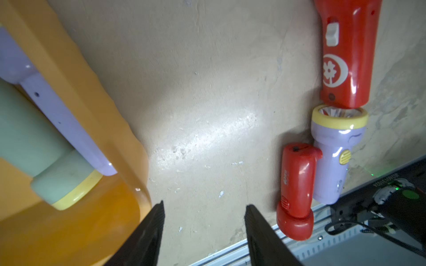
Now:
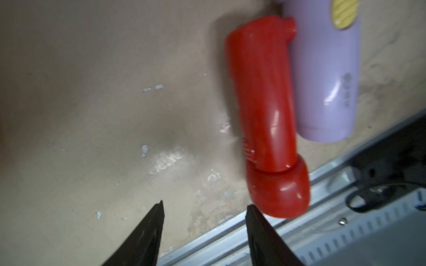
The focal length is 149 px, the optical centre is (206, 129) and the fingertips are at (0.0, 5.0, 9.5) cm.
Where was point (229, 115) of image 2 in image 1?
[273, 178]
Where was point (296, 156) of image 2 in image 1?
[310, 211]
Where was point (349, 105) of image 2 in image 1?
[338, 191]
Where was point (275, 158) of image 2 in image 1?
[299, 211]
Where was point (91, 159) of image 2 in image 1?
[189, 197]
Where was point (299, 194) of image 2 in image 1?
[307, 230]
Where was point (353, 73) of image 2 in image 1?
[343, 180]
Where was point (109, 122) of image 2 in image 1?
[207, 178]
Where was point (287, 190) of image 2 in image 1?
[301, 226]
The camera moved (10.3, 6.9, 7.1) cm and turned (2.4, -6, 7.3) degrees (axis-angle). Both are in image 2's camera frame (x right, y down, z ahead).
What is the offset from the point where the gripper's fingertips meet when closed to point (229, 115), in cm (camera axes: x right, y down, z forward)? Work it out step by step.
In image 1: (273, 178)
Lens distortion: small
Corrected for the turn = (273, 178) rotated by (-2.4, 6, -7.3) degrees = (301, 177)
Shift in x = 301 - 229 = 72 px
Pixels from centre = 301 - 206 = 95 px
Depth = (focal length * move right - pixels from centre * move ahead) / shift = (149 * 10.3 - 95 * 7.1) / 72 = (1534.7 - 674.5) / 72 = 860.2 / 72 = 11.9 cm
Right of the camera = (x - centre x) * depth / focal length = (229 - 206) * 11.9 / 149 = 1.8 cm
Down from the camera = (y - centre y) * depth / focal length = (115 - 129) * 11.9 / 149 = -1.1 cm
Offset = (right, down, depth) - fingertips = (1.8, -1.1, 11.9) - (0.0, 5.0, 9.5) = (1.8, -6.1, 2.4) cm
Is that point where the fingertips would close? no
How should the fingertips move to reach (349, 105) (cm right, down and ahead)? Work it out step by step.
In image 1: (338, 191)
Lens distortion: small, but non-square pixels can throw off triangulation
Estimated depth ≈ 9.1 cm
Right of the camera = (x - centre x) * depth / focal length = (349 - 206) * 9.1 / 149 = 8.7 cm
Down from the camera = (y - centre y) * depth / focal length = (105 - 129) * 9.1 / 149 = -1.5 cm
Offset = (right, down, depth) - fingertips = (8.7, -1.5, 9.1) - (0.0, 5.0, 9.5) = (8.7, -6.5, -0.4) cm
Is that point where the fingertips would close? no
